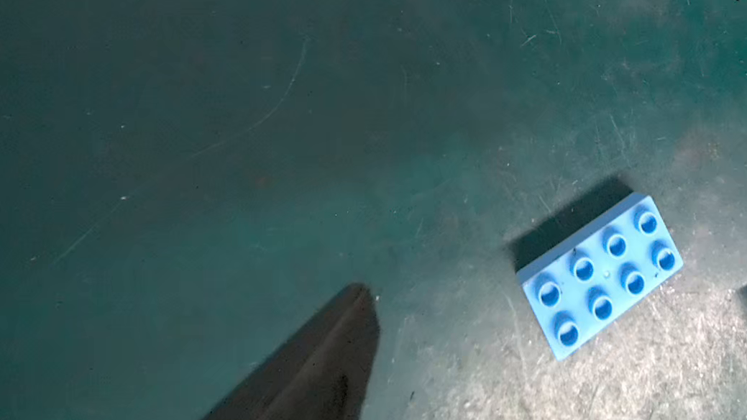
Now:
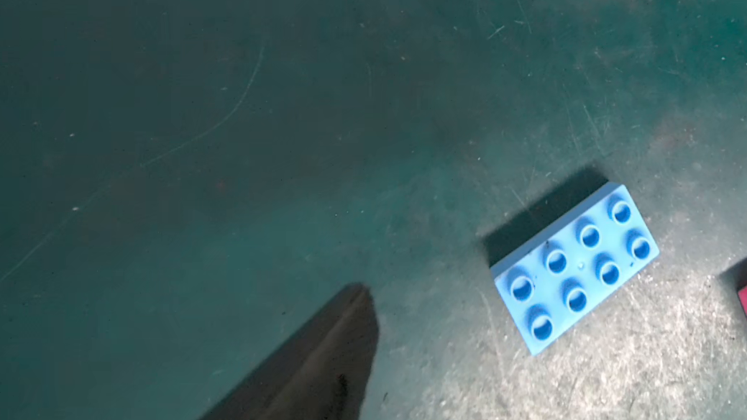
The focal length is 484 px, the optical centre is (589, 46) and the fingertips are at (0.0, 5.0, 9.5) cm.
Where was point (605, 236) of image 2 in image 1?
[631, 246]
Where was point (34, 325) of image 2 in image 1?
[81, 309]
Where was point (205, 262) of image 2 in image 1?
[243, 255]
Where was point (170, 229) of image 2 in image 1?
[211, 222]
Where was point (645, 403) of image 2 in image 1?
[664, 414]
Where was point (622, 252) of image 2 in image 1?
[648, 262]
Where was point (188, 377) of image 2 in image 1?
[223, 367]
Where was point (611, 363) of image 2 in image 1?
[632, 373]
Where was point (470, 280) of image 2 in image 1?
[497, 283]
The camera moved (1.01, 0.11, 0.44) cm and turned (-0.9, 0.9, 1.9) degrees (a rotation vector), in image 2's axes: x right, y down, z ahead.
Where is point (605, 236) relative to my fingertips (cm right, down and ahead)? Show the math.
In image 1: (631, 246)
Lens distortion: small
With the camera's turn undone = (631, 246) rotated by (0.9, -0.9, -1.9) degrees = (630, 236)
Disparity in x = 630 - 605 = 25 px
Pixels from centre = 630 - 589 = 41 px
Depth = (focal length * move right - pixels from centre * move ahead) / disparity = (484 * 1.01 - 41 * 0.44) / 25 = (488.84 - 18.04) / 25 = 470.8 / 25 = 18.8 cm
Right of the camera ~ 0.6 cm
Down from the camera ~ 6.9 cm
Offset = (right, down, depth) - fingertips = (0.6, 6.9, 18.8) - (0.0, 5.0, 9.5) = (0.6, 1.9, 9.3) cm
Between the fingers? no
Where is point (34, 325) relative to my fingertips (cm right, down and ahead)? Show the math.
In image 1: (81, 309)
Lens distortion: small
With the camera's turn undone = (81, 309) rotated by (0.9, -0.9, -1.9) degrees = (78, 320)
Disparity in x = 78 - 34 = 44 px
Pixels from centre = 78 - 589 = -511 px
Depth = (focal length * move right - pixels from centre * move ahead) / disparity = (484 * 1.01 - (-511) * 0.44) / 44 = (488.84 - (-224.84)) / 44 = 713.68 / 44 = 16.2 cm
Right of the camera ~ -18.7 cm
Down from the camera ~ 8.8 cm
Offset = (right, down, depth) - fingertips = (-18.7, 8.8, 16.2) - (0.0, 5.0, 9.5) = (-18.7, 3.8, 6.7) cm
Between the fingers? no
